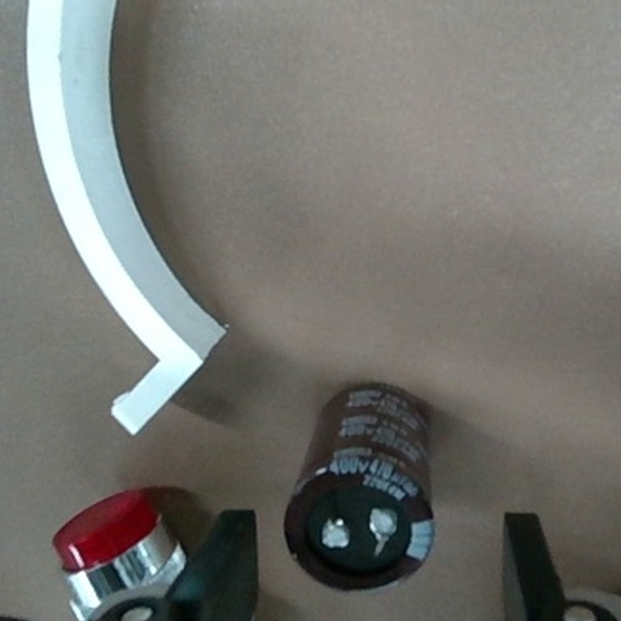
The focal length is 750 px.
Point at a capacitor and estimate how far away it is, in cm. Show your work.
Position in the image: (365, 485)
Edges: (296, 486), (430, 486)
Apparent size = 430 - 296 = 134 px
True size ≈ 2.7 cm
Depth = focal length · true size / apparent size = 750 · 2.7 / 134 = 15.1 cm
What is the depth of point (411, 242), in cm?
18.0
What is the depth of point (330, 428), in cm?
16.5
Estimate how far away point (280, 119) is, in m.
0.173
